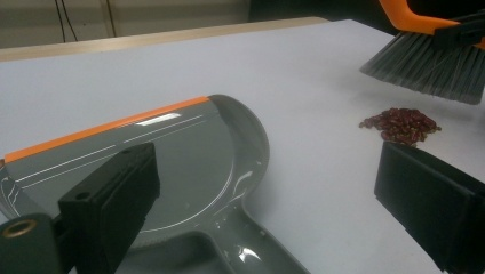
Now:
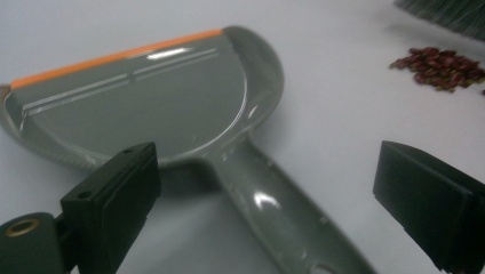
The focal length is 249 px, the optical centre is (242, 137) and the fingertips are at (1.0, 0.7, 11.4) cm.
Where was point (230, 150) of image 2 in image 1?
[223, 217]
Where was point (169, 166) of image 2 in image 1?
[164, 237]
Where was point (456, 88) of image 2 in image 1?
[417, 143]
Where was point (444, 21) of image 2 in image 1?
[406, 83]
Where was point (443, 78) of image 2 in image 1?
[404, 135]
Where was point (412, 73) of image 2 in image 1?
[379, 131]
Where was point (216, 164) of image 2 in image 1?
[210, 233]
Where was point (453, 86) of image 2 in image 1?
[414, 141]
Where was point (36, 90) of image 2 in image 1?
[29, 163]
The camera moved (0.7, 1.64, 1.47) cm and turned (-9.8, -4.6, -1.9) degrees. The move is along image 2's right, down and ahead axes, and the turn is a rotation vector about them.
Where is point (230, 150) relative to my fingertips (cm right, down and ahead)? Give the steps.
In image 1: (223, 217)
Lens distortion: small
Corrected for the turn = (223, 217) rotated by (9.8, 4.6, 1.9) degrees = (242, 172)
Shift in y = 172 - 150 = 22 px
Pixels from centre = 172 - 137 = 35 px
Depth = (focal length × move down - pixels from centre × move ahead) / shift = (249 × 1.64 - 35 × 1.47) / 22 = (408.36 - 51.45) / 22 = 356.91 / 22 = 16.2 cm
Right of the camera = (x - centre x) × depth / focal length = (230 - 242) × 16.2 / 249 = -0.8 cm
Down from the camera = (y - centre y) × depth / focal length = (150 - 137) × 16.2 / 249 = 0.8 cm
Offset = (right, down, depth) - fingertips = (-0.8, 0.8, 16.2) - (1.0, 0.7, 11.4) = (-1.8, 0.1, 4.8) cm
Is that point where the fingertips would close? no
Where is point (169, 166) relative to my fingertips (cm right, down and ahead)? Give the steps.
In image 1: (164, 237)
Lens distortion: small
Corrected for the turn = (164, 237) rotated by (9.8, 4.6, 1.9) degrees = (186, 187)
Shift in y = 187 - 166 = 21 px
Pixels from centre = 187 - 137 = 50 px
Depth = (focal length × move down - pixels from centre × move ahead) / shift = (249 × 1.64 - 50 × 1.47) / 21 = (408.36 - 73.5) / 21 = 334.86 / 21 = 15.9 cm
Right of the camera = (x - centre x) × depth / focal length = (169 - 242) × 15.9 / 249 = -4.7 cm
Down from the camera = (y - centre y) × depth / focal length = (166 - 137) × 15.9 / 249 = 1.9 cm
Offset = (right, down, depth) - fingertips = (-4.7, 1.9, 15.9) - (1.0, 0.7, 11.4) = (-5.7, 1.2, 4.5) cm
Is that point where the fingertips would close? no
